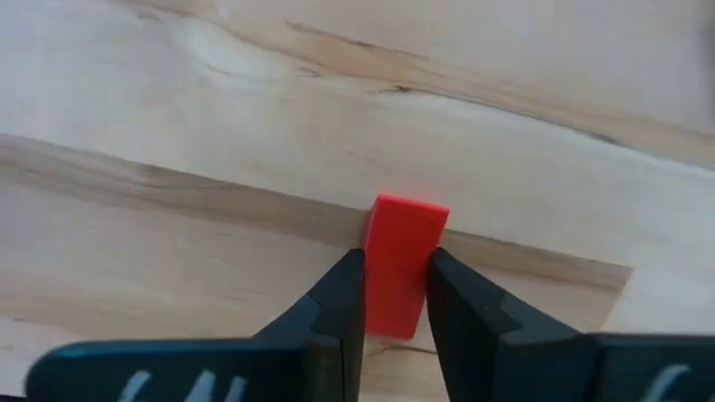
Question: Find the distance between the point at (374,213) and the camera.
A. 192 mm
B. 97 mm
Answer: B

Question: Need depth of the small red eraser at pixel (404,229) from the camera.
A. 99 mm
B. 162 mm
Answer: A

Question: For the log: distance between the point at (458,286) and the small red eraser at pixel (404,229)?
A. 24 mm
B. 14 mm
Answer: A

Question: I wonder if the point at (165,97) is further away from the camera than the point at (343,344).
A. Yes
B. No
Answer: A

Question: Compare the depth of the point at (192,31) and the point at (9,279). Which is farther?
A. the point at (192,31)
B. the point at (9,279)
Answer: B

